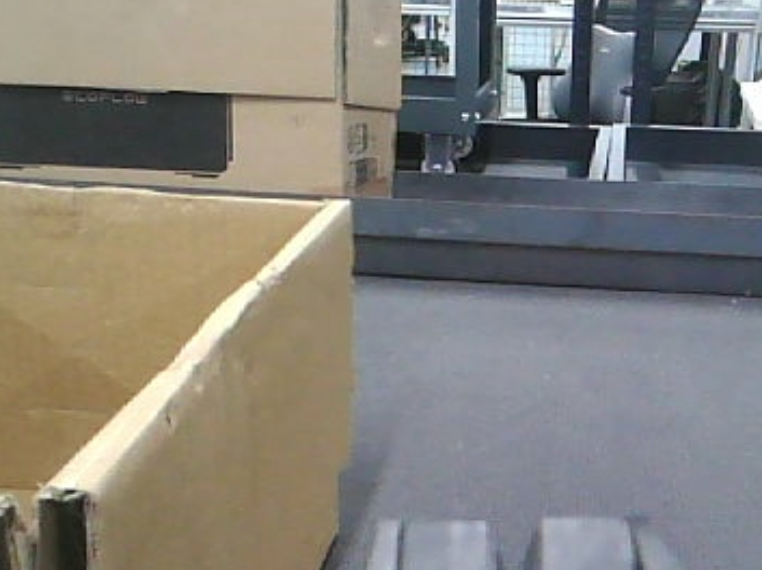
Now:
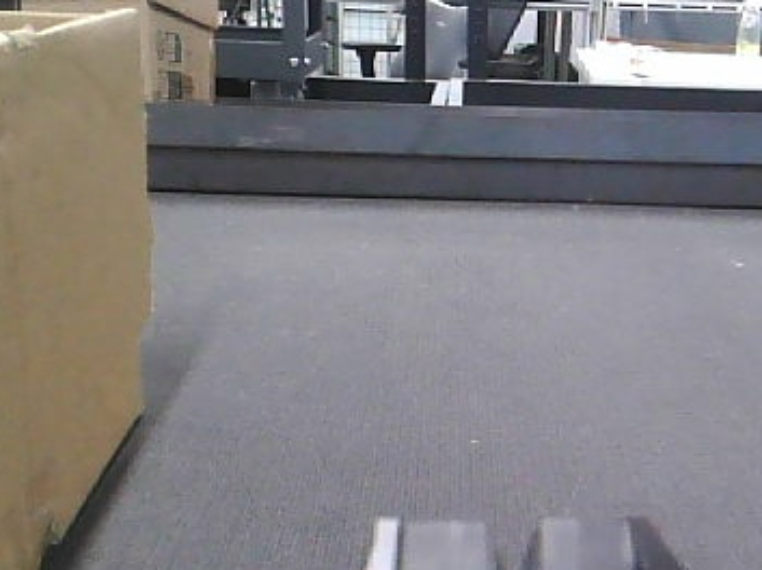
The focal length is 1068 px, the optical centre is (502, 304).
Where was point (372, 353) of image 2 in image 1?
[538, 474]
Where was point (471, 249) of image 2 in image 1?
[631, 352]
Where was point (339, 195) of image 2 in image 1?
[508, 282]
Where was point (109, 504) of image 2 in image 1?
out of view
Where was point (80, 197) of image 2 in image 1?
[303, 384]
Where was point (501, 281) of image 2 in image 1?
[660, 393]
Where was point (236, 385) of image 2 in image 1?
[417, 506]
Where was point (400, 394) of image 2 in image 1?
hidden
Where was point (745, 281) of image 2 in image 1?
out of view
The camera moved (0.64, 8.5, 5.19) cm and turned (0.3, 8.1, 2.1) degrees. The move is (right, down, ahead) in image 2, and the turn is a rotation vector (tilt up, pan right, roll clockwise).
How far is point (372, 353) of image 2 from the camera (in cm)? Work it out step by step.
In image 1: (538, 474)
Lens distortion: small
Corrected for the turn = (538, 474) rotated by (-0.3, -8.1, -2.1) degrees = (393, 482)
Disparity in y = 482 − 353 = 129 px
Pixels from centre = 482 − 304 = 178 px
Depth = (focal length × move down − pixels from centre × move ahead) / disparity = (1068 × 8.5 − 178 × 5.19) / 129 = (9078 − 923.82) / 129 = 8154.18 / 129 = 63.2 cm
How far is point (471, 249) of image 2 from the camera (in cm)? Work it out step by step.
In image 1: (631, 352)
Lens distortion: small
Corrected for the turn = (631, 352) rotated by (-0.3, -8.1, -2.1) degrees = (481, 355)
Disparity in y = 355 − 249 = 106 px
Pixels from centre = 355 − 304 = 51 px
Depth = (focal length × move down − pixels from centre × move ahead) / disparity = (1068 × 8.5 − 51 × 5.19) / 106 = (9078 − 264.69) / 106 = 8813.31 / 106 = 83.1 cm
